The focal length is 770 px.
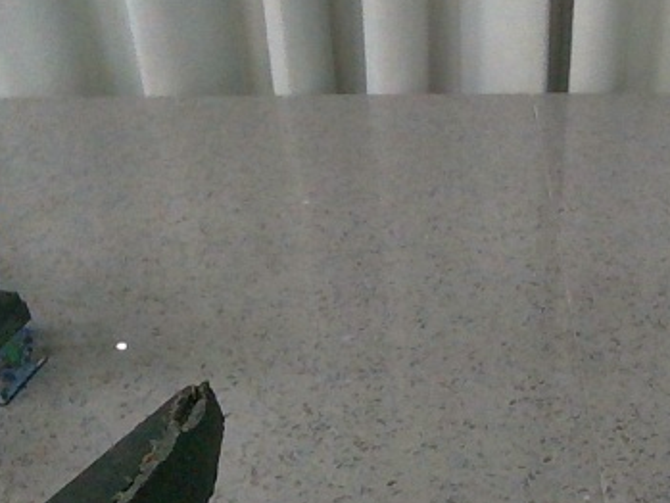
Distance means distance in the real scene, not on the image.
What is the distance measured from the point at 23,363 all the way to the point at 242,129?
0.294 meters

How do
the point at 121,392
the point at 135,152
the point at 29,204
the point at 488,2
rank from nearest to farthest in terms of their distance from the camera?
the point at 121,392 < the point at 29,204 < the point at 135,152 < the point at 488,2

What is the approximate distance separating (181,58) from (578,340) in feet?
1.579

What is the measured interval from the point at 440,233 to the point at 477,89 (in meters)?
0.281

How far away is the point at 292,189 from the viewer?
51.7cm

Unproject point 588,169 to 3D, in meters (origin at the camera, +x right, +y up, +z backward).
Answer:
(0.174, 0.056, -0.507)

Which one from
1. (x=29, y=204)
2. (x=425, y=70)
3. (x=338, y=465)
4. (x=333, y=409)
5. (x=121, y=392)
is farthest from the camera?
(x=425, y=70)

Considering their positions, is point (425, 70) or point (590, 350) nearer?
point (590, 350)

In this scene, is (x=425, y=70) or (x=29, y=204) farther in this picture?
(x=425, y=70)

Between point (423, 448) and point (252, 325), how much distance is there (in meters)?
0.120

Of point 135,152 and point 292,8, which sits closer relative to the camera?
point 135,152

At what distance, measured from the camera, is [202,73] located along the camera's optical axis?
0.717m

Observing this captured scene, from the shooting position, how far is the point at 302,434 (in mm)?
322

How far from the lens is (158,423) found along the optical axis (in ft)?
0.298

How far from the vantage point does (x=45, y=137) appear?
2.038 ft

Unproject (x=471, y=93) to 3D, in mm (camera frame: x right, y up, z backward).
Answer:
(126, 146, -691)

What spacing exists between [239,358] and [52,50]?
1.576 feet

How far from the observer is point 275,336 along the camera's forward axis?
380mm

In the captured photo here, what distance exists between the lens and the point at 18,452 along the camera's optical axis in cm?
33.1

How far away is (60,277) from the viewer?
0.445 meters

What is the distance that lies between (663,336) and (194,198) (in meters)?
0.306

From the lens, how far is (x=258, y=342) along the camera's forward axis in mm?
377

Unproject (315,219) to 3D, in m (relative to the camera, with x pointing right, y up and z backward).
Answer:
(-0.011, 0.020, -0.478)
